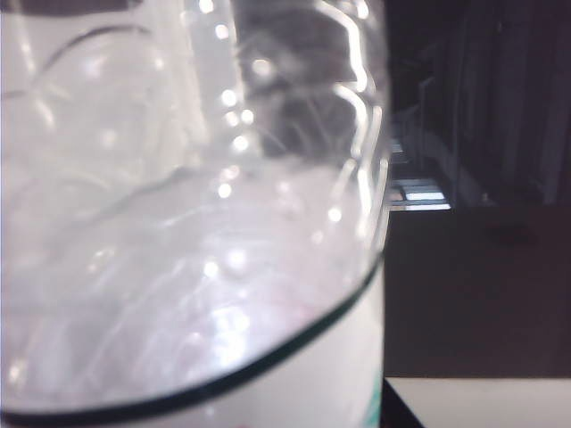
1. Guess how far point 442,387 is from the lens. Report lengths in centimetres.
Looks like 60.0 centimetres.
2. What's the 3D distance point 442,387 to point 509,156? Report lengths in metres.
Roughly 0.350 metres.
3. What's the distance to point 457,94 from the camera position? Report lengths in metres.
Estimated at 0.441 metres.
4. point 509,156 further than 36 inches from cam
no
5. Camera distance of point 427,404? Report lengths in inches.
Around 22.8 inches.
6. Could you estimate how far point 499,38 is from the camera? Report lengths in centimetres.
Estimated at 41.4 centimetres.
